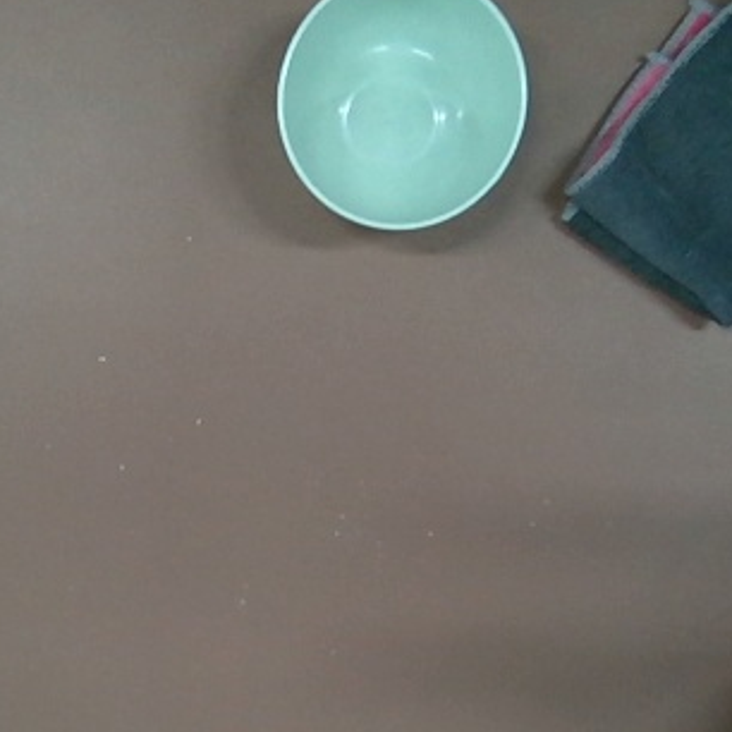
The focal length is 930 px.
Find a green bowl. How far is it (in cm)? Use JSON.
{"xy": [400, 101], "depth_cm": 48.4}
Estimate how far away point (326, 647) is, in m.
0.562
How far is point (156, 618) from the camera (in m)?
0.562
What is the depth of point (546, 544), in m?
0.544
